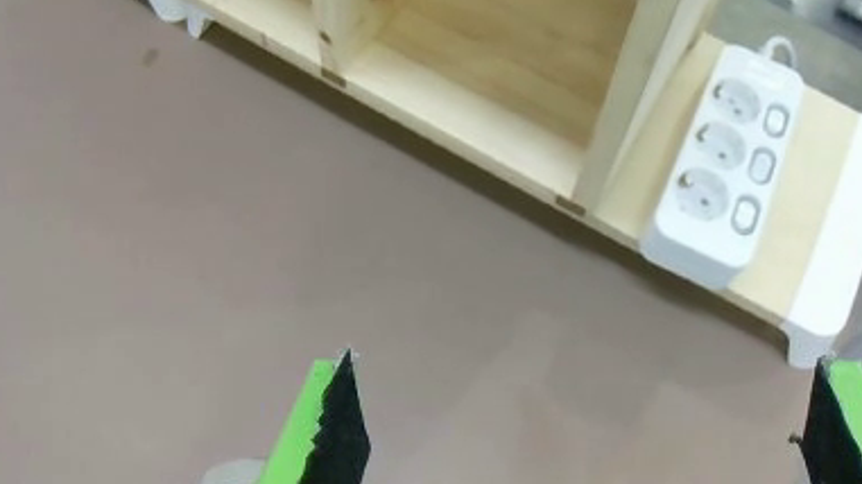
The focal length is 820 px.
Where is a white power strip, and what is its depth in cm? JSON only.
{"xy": [729, 161], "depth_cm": 54.3}
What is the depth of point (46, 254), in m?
0.525
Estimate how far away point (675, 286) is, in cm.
59.0
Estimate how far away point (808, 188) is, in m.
0.589
